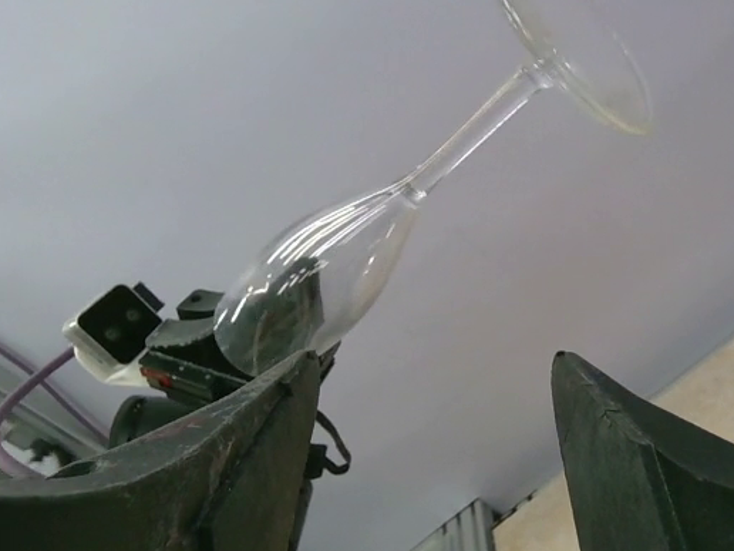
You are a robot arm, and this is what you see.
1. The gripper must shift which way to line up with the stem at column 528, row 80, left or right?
right
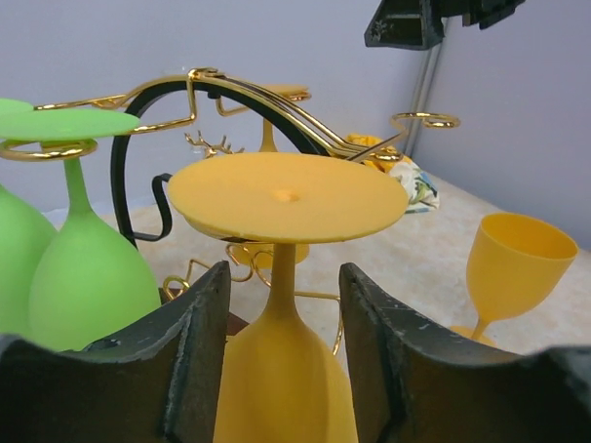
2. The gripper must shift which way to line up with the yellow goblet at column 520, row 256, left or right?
right
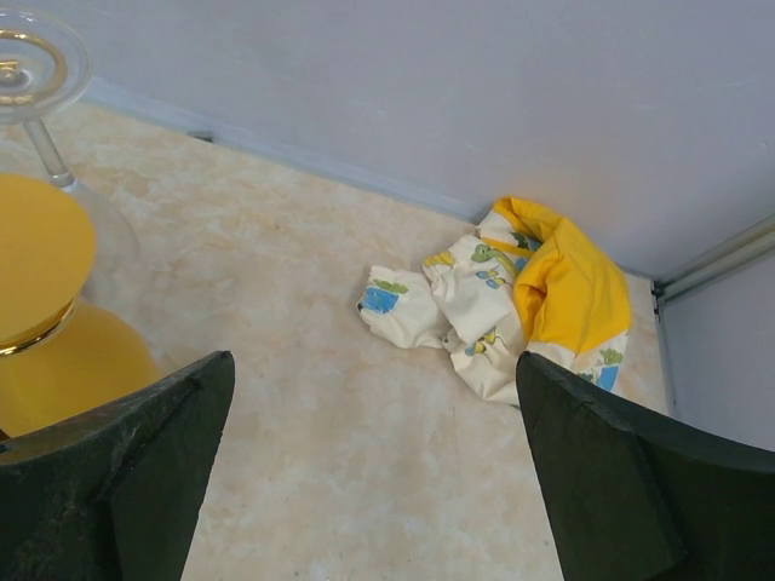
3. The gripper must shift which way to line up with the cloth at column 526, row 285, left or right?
right
